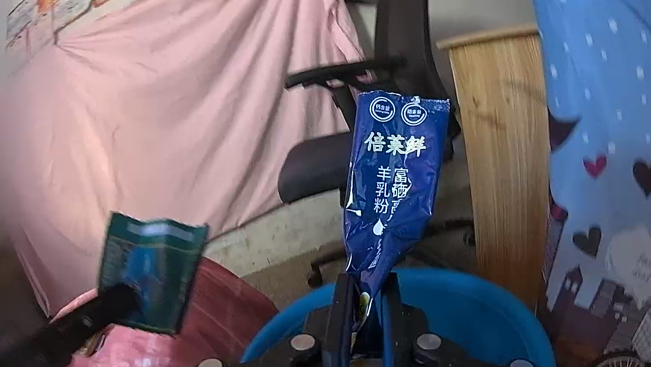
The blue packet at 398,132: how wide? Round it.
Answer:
Probably around 4 centimeters.
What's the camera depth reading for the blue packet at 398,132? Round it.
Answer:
It's 12 centimeters away.
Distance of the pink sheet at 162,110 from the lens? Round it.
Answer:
About 94 centimeters.
